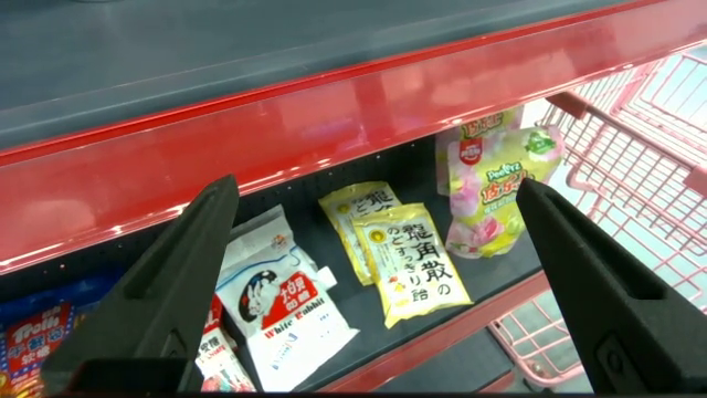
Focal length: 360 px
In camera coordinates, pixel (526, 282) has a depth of 0.565 m.
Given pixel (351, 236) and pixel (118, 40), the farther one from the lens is pixel (351, 236).
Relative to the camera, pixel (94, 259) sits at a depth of 0.510 m.
